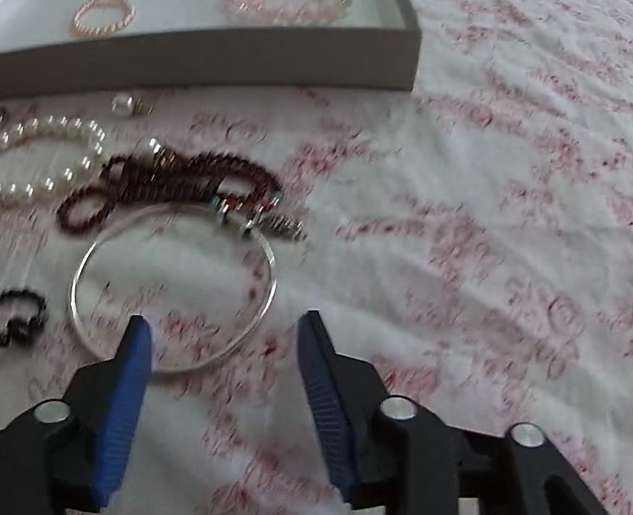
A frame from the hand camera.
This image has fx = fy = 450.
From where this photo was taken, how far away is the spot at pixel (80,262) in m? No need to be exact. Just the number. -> 0.15
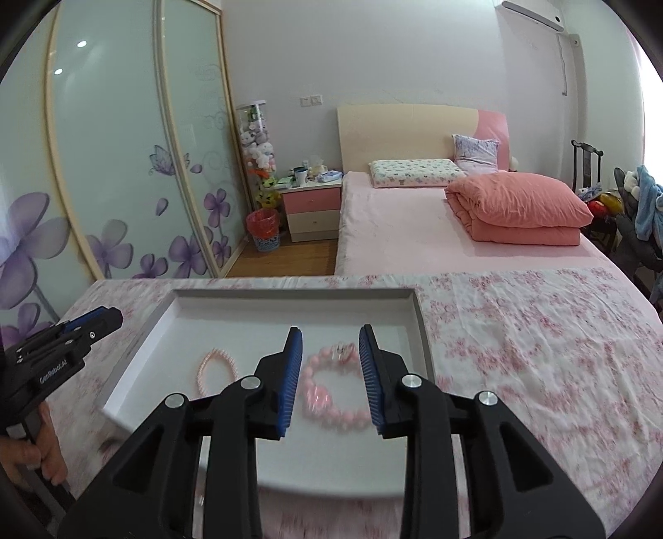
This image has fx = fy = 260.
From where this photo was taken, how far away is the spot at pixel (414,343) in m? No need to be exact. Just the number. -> 0.24
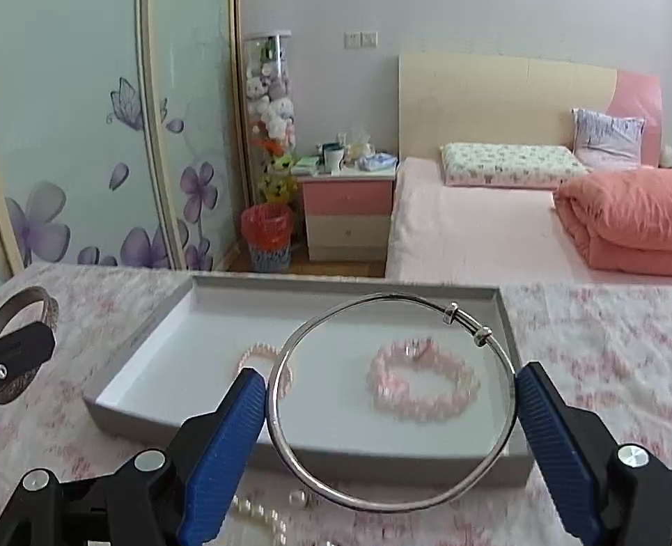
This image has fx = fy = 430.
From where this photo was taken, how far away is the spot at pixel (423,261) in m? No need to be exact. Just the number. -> 1.21
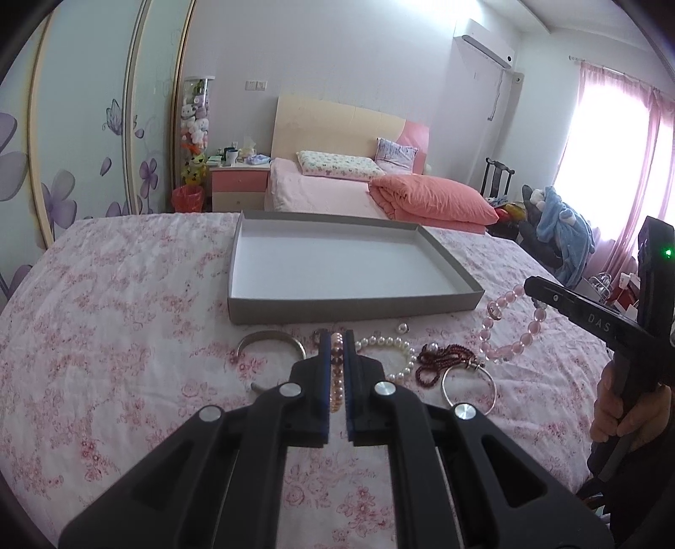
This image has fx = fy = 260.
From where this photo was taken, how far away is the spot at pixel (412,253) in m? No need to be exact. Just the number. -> 0.44
